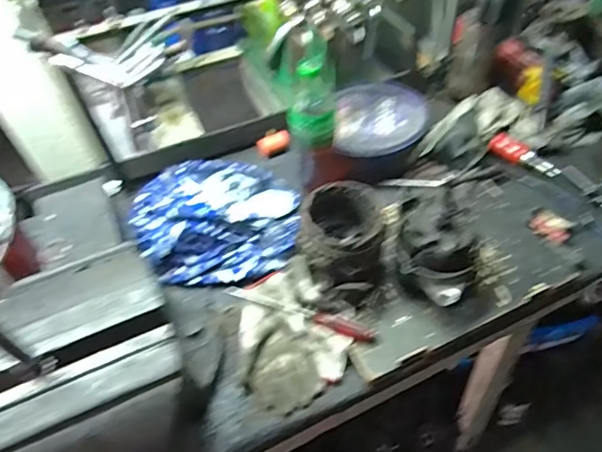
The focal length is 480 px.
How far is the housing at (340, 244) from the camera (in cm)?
74.2
